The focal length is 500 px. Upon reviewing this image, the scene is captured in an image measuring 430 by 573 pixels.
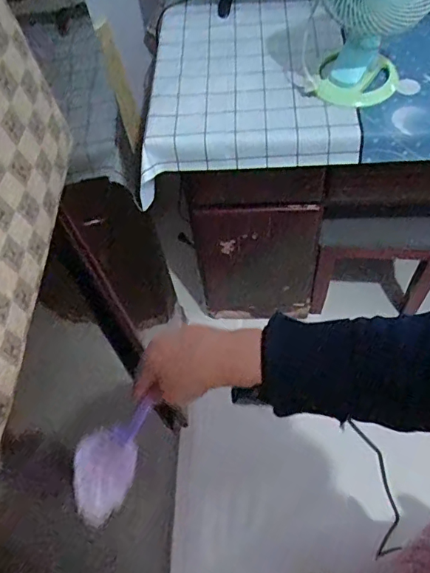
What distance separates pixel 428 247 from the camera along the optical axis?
1.386 meters

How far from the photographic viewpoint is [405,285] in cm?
158.9

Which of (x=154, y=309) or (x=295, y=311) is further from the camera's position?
(x=295, y=311)

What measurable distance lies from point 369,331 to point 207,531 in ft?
3.688

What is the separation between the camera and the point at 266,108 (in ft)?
3.373

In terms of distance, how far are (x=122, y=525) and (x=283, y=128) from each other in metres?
1.041

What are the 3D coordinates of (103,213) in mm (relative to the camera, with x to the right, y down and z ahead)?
(-289, -189, 1299)

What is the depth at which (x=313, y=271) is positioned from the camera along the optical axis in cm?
150.3

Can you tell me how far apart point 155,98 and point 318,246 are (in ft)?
1.993

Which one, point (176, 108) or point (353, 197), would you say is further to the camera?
point (353, 197)

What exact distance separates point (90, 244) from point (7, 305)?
3.697 feet

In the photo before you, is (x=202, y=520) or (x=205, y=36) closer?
(x=205, y=36)

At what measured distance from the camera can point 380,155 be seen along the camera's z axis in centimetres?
97.8

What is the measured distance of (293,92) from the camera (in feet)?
3.422

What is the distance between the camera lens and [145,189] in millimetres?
1047

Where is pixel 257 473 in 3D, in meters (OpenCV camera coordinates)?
(0.120, 0.524, 1.413)

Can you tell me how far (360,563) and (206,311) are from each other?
2.810 feet

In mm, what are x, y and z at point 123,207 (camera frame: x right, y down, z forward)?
(-232, -203, 1279)

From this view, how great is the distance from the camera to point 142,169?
102.5 cm

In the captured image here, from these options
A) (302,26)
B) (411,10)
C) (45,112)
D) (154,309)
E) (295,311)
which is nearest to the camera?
(45,112)

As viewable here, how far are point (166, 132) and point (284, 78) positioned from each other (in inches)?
11.41

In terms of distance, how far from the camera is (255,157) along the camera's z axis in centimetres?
100.3

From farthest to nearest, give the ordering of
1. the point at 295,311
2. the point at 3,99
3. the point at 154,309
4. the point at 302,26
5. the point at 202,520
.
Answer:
the point at 295,311, the point at 154,309, the point at 202,520, the point at 302,26, the point at 3,99
